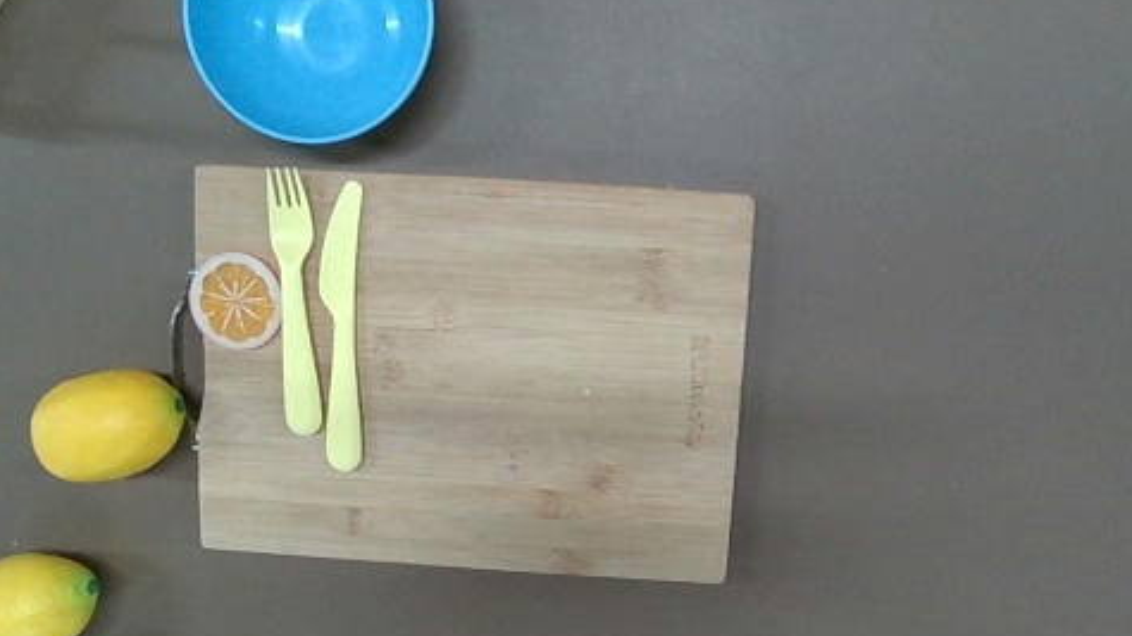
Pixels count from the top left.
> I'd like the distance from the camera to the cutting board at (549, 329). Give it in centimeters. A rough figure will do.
Approximately 55 cm.
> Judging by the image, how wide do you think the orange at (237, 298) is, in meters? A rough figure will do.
0.06 m, roughly.
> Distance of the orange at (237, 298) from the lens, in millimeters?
Approximately 546 mm.
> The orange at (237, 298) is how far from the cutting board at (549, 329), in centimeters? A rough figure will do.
~19 cm
